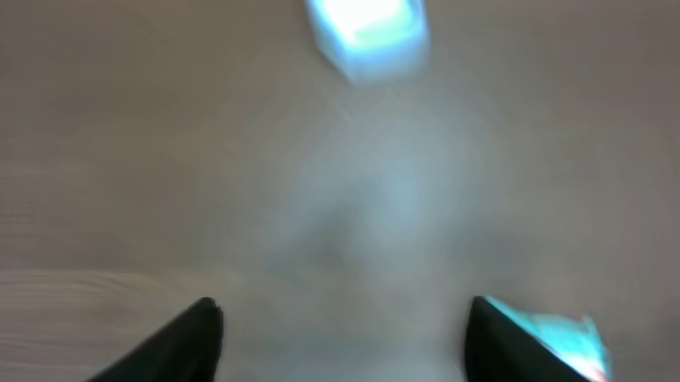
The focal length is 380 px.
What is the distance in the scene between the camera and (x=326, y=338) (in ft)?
1.246

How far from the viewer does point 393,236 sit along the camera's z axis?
38.6 cm

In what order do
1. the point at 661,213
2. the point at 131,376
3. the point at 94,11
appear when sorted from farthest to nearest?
the point at 94,11 > the point at 661,213 > the point at 131,376

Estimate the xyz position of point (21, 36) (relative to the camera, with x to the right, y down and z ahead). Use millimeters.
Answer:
(-357, -173, 414)

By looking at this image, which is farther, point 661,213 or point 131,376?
point 661,213

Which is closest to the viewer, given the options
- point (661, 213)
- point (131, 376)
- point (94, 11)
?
point (131, 376)

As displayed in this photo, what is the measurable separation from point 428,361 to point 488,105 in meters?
0.269

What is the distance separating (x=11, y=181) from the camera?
400 mm

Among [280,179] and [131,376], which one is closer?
[131,376]

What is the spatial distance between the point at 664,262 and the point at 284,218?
0.384 m

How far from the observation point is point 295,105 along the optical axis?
1.309 ft

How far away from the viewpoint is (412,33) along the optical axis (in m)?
0.402

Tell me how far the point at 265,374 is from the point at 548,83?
41.8cm

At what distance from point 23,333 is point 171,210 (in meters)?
0.198

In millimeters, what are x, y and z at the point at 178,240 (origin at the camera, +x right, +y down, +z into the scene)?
(-168, 52, 391)

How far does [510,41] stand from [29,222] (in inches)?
21.57

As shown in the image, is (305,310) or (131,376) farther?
(305,310)

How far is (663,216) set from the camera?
0.380 m

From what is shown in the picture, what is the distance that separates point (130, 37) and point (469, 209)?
1.344 ft

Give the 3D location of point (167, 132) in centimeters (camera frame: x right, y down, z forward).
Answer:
(-18.4, -6.2, 40.0)

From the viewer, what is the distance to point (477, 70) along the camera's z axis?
397mm

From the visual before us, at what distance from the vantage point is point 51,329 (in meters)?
0.387

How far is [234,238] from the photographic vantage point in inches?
15.34
